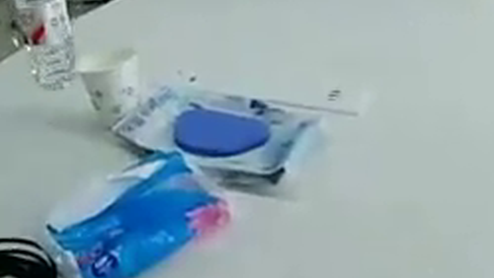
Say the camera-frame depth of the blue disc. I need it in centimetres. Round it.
Estimated at 45 centimetres.
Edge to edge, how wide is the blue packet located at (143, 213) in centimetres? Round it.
About 8 centimetres, judging by the image.
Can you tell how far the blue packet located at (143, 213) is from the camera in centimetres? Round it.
I'd estimate 33 centimetres.
